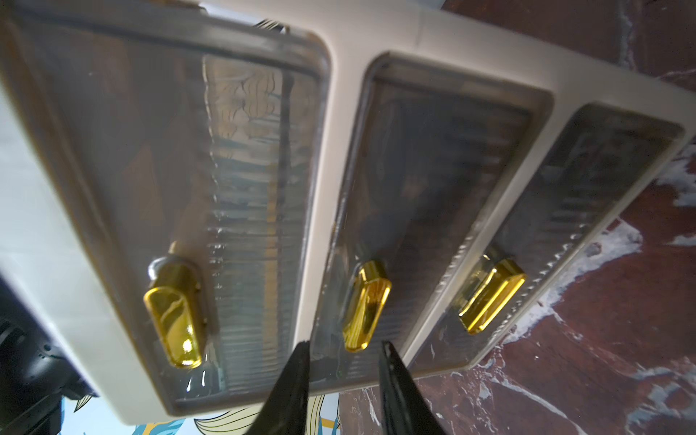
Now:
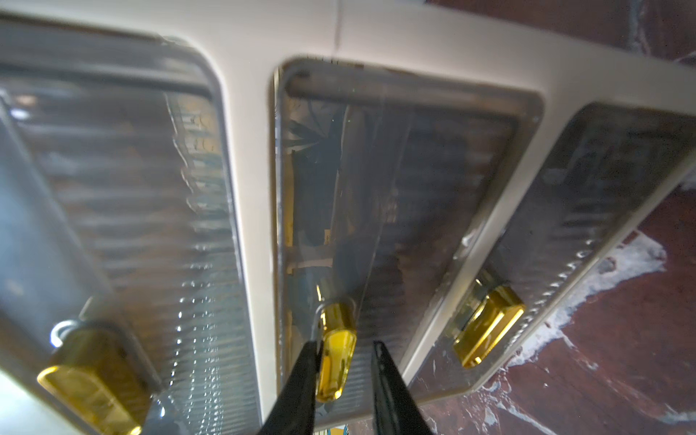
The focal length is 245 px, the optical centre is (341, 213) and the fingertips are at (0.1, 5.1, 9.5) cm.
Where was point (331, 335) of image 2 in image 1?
[369, 284]
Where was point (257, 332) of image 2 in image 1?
[307, 282]
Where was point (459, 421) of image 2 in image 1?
[454, 398]
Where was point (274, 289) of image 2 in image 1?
[329, 242]
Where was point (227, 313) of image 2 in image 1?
[283, 265]
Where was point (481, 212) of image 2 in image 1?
[496, 190]
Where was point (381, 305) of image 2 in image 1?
[408, 267]
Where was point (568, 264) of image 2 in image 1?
[563, 245]
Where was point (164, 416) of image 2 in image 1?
[211, 357]
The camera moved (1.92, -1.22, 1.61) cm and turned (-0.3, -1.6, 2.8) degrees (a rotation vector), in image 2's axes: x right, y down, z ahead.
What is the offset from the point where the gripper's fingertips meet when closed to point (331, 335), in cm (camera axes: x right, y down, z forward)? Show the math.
In image 1: (369, 284)
Lens distortion: small
Without the rotation = (369, 284) rotated by (0.3, 1.6, -2.8) degrees = (379, 281)
Parallax in y = 281 - 335 = -54 px
Pixels from centre = 281 - 213 = 68 px
Depth = (focal length × move down - pixels from centre × move ahead) / parallax = (245 × (-1.22) - 68 × 1.61) / (-54) = (-298.9 - 109.48) / (-54) = -408.38 / (-54) = 7.6 cm
Right of the camera ≈ -0.3 cm
Down from the camera ≈ 3.5 cm
From the fingertips = (right, down, depth) - fingertips = (-0.3, 3.5, 7.6) - (0.1, 5.1, 9.5) = (-0.4, -1.6, -1.9) cm
Between the fingers? no
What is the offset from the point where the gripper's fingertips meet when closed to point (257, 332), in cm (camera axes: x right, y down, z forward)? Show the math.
In image 1: (307, 282)
Lens distortion: small
Without the rotation = (307, 282) rotated by (0.3, 1.6, -2.8) degrees = (317, 282)
Parallax in x = 317 - 257 = 60 px
Pixels from centre = 317 - 341 = -24 px
Depth = (focal length × move right - pixels from centre × move ahead) / parallax = (245 × 1.92 - (-24) × 1.61) / 60 = (470.4 - (-38.64)) / 60 = 509.04 / 60 = 8.5 cm
Right of the camera ≈ -2.9 cm
Down from the camera ≈ 3.8 cm
From the fingertips = (right, down, depth) - fingertips = (-2.9, 3.8, 8.5) - (0.1, 5.1, 9.5) = (-3.0, -1.3, -1.0) cm
Between the fingers? maybe
